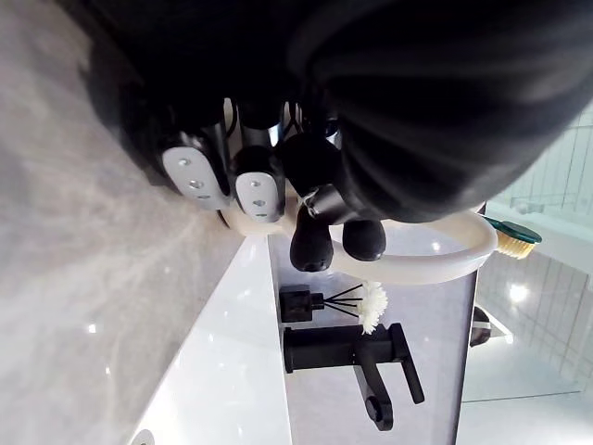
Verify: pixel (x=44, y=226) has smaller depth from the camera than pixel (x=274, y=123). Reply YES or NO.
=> YES.
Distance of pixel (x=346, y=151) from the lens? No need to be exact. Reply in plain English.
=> Depth: 6cm.
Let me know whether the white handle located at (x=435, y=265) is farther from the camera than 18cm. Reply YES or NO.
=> NO.
